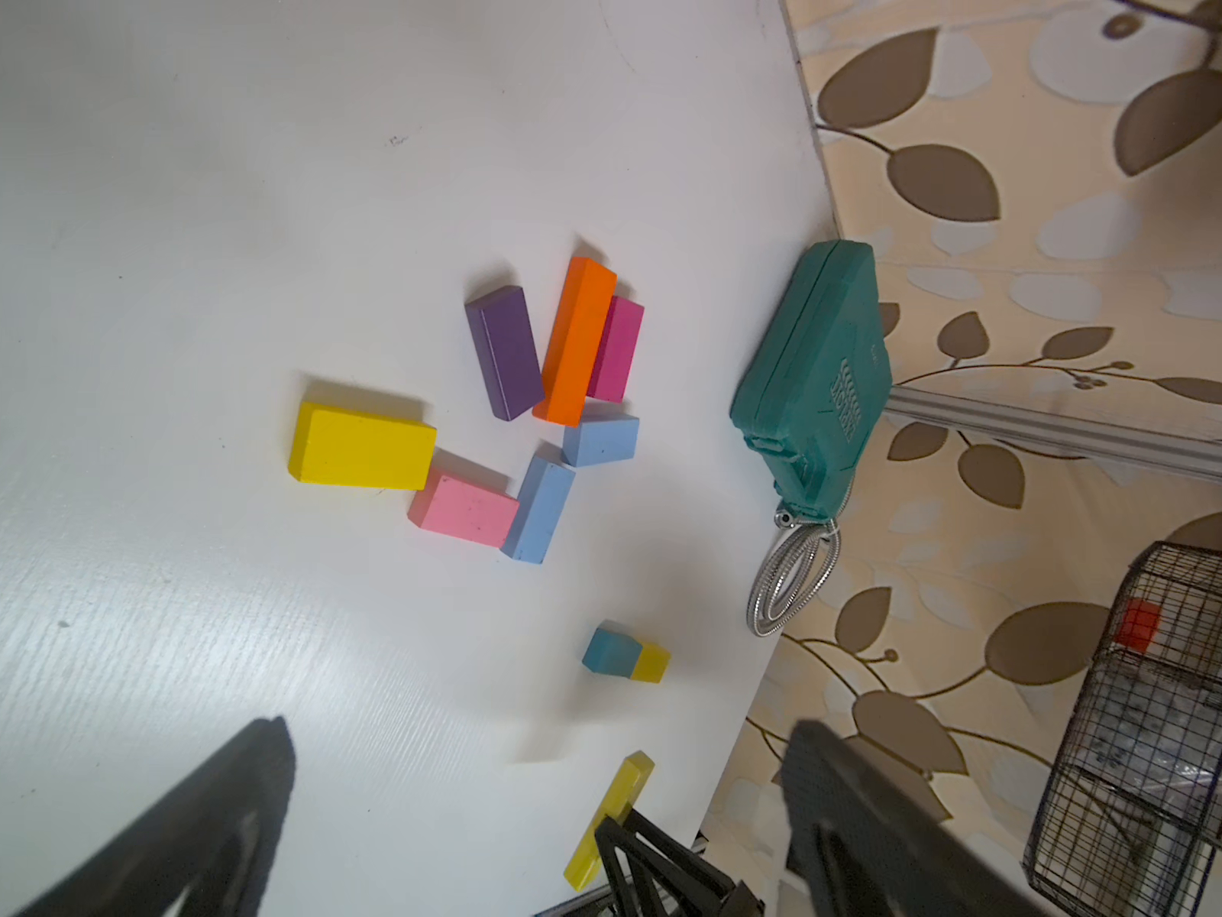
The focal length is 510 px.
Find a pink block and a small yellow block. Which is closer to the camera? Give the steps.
Pink block: pixel (624, 319), depth ≈ 31.7 cm
Small yellow block: pixel (353, 450), depth ≈ 22.1 cm
Depths: 22.1 < 31.7
Closer: small yellow block
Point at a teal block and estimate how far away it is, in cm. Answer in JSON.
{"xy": [613, 654], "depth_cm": 41.6}
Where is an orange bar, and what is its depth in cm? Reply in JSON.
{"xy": [588, 291], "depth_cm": 29.0}
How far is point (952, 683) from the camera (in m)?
0.678
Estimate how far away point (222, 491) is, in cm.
20.4
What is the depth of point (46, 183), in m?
0.151
